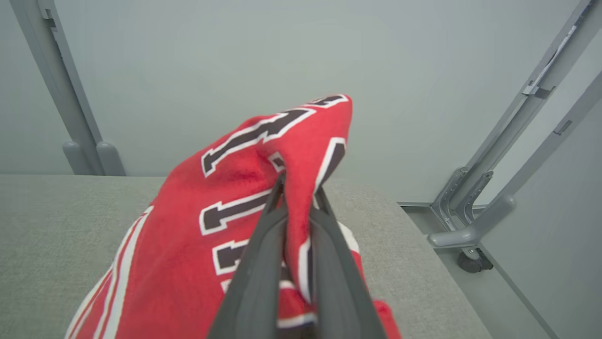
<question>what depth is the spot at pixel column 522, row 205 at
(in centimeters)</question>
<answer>52.9 cm</answer>
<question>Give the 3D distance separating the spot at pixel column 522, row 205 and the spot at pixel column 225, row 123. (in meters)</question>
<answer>0.725 m</answer>
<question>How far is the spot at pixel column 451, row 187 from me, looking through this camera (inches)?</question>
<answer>28.0 in</answer>
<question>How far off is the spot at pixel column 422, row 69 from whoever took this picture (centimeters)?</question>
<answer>48.7 cm</answer>
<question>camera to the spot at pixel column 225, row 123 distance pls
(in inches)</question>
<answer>20.4 in</answer>
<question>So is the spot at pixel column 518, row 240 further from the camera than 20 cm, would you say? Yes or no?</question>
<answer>Yes</answer>
